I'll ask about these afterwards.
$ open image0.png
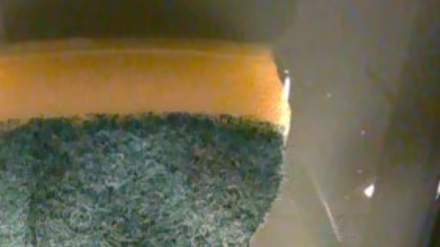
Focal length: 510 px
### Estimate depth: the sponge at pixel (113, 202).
approximately 0.079 m

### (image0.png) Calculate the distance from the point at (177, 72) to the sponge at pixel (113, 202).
approximately 0.023 m

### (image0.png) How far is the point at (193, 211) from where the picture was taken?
approximately 0.083 m

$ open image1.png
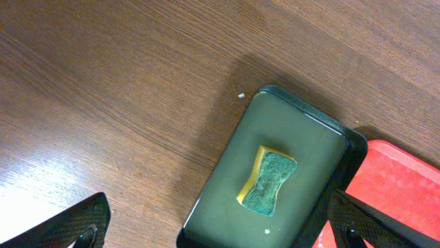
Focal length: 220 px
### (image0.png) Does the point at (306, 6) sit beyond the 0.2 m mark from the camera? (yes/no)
no

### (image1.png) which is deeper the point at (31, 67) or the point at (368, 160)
the point at (368, 160)

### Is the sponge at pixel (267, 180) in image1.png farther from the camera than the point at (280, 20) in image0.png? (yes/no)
yes

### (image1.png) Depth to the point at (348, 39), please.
approximately 0.342 m

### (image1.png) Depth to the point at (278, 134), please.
approximately 0.346 m

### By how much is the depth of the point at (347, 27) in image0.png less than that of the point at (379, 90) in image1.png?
0.263 m

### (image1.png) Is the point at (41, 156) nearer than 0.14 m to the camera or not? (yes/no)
no

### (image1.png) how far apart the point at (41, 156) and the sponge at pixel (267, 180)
approximately 0.335 m

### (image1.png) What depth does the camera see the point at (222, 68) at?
approximately 0.332 m

